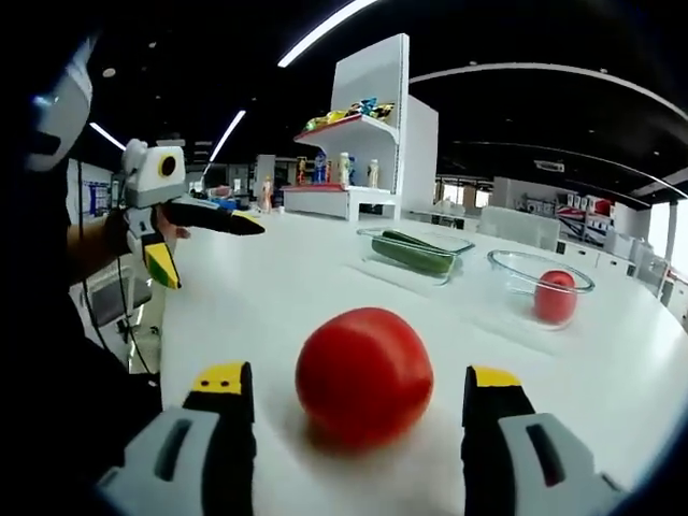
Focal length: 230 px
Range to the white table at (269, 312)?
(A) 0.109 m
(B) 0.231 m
(B) 0.231 m
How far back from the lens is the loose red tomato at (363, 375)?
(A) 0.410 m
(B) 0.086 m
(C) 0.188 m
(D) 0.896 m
(B) 0.086 m
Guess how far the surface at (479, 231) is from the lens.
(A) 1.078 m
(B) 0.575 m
(A) 1.078 m
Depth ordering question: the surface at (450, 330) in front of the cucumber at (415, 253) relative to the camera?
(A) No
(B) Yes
(B) Yes
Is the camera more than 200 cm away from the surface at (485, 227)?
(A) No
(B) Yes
(A) No
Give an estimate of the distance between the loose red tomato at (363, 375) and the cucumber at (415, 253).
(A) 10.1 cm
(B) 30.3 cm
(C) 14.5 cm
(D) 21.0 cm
(B) 30.3 cm
